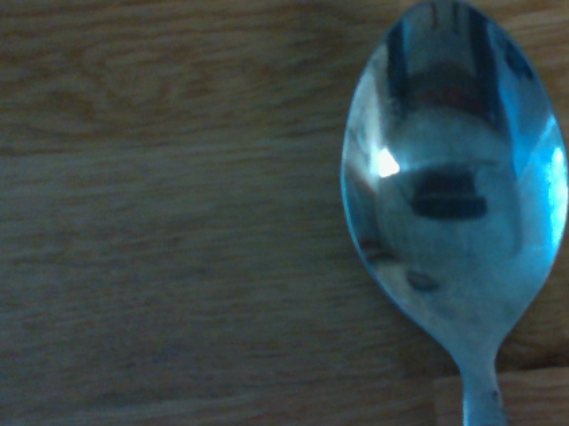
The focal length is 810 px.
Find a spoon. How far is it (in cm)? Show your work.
Location: (456, 175)
Endpoints: (363, 260), (553, 260)
Size in pixels = 553 - 363 = 190 px
True size ~ 3.6 cm
Depth = focal length * true size / size in pixels = 810 * 3.6 / 190 = 15.3 cm
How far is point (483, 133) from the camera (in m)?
0.15
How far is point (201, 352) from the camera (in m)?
0.17
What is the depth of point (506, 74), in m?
0.15
